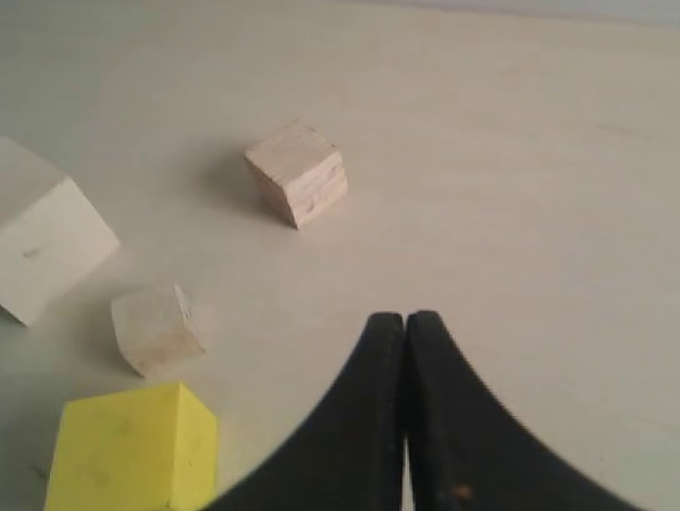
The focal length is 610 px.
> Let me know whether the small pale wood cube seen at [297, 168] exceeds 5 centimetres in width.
Yes
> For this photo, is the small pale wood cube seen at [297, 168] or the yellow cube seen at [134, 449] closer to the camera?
The yellow cube
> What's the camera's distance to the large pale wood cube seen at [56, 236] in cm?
39.5 centimetres
